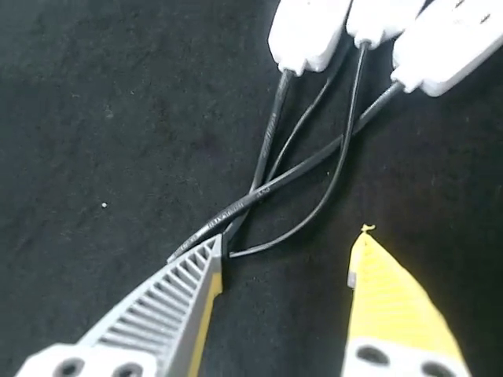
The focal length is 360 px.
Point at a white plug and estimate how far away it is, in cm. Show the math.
Position in the image: (306, 29)
Opposite edges: (273, 23), (338, 42)
Size in the image = √((338 − 273)² + (42 − 23)²) = 68 px
Actual size ≈ 3.1 cm
Distance from the camera = focal length × actual size ÷ size in the image = 360 × 3.1 ÷ 68 = 16.4 cm
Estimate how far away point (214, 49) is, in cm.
19.2
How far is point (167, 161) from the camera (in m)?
0.184
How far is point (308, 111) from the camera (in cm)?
16.8
